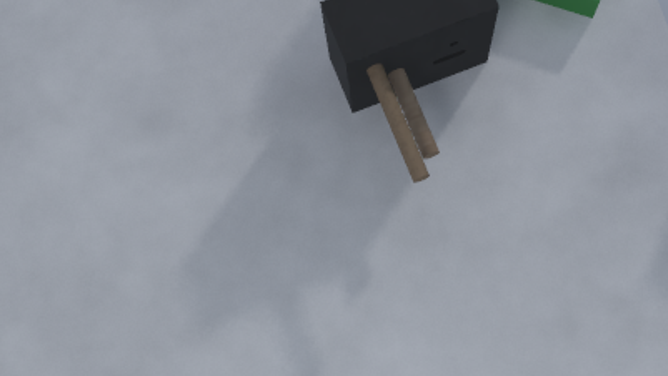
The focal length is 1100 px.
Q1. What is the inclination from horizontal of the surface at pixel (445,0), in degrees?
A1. 0

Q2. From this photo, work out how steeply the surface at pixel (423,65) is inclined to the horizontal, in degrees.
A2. 90

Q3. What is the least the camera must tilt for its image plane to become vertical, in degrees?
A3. 75

